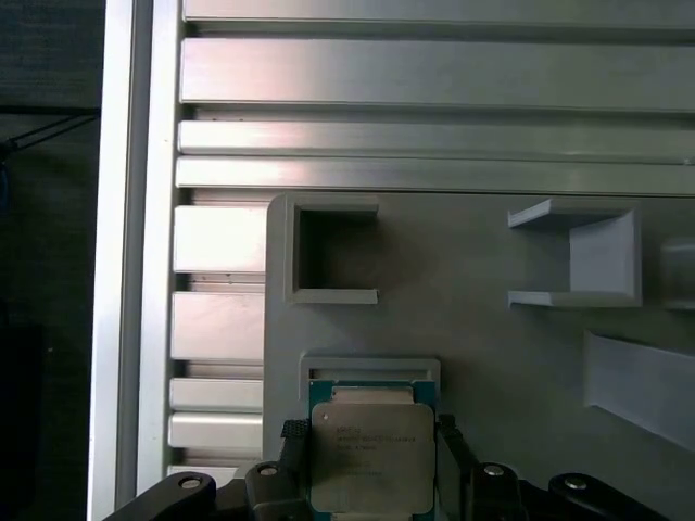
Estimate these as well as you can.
Prompt: What's the z-distance of the surface at (85, 197) from the camera? (Unit: mm) Reply in plain English.
Response: Looks like 1081 mm.

Prompt: How far does the camera sit from the surface at (34, 327)? (Unit: mm) Reply in plain English.
Response: Estimated at 1035 mm.

Prompt: Now find how far the surface at (450, 479) is from the surface at (362, 372). (Unit: mm) Reply in plain English.
Response: approx 59 mm

Prompt: Along the viewing direction, how far away is the surface at (450, 479)? (Unit: mm) Reply in plain English.
Response: Estimated at 127 mm.

Prompt: Range to the surface at (362, 372)? (Unit: mm) Reply in plain English.
Response: Around 176 mm.

